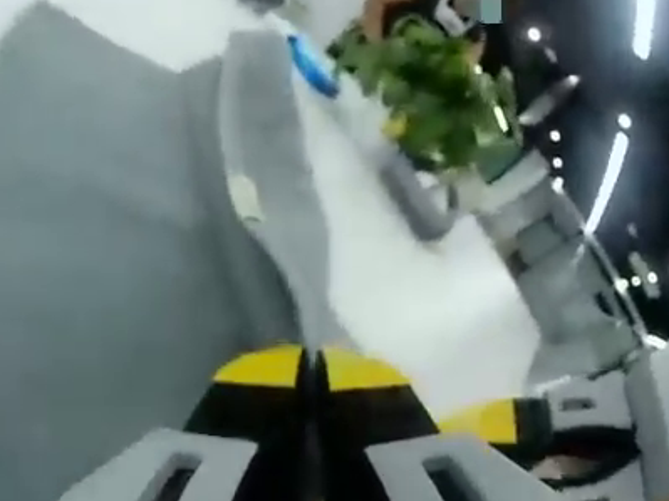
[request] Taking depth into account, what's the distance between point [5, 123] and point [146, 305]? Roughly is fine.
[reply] I'd say 5 inches.
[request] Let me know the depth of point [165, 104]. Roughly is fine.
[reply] Somewhere near 9 inches.
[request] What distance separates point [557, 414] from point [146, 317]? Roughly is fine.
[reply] The distance is about 7 inches.
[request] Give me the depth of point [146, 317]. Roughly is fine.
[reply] Close to 6 inches.
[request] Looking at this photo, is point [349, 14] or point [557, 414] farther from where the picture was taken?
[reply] It's point [349, 14].
